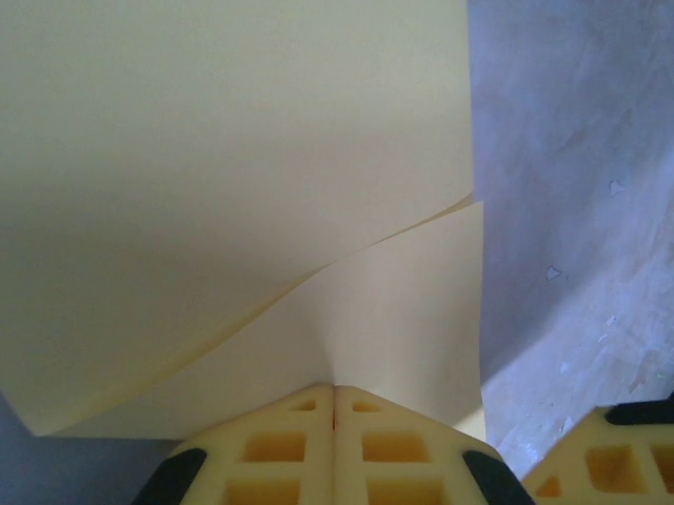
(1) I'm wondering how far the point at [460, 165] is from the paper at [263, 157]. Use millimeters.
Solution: 56 mm
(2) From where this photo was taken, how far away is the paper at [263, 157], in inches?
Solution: 2.8 in
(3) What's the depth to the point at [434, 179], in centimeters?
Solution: 10.0 cm
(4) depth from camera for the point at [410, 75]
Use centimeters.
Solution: 8.7 cm
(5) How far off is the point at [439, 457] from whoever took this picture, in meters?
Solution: 0.062 m
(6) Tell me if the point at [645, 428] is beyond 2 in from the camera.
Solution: Yes
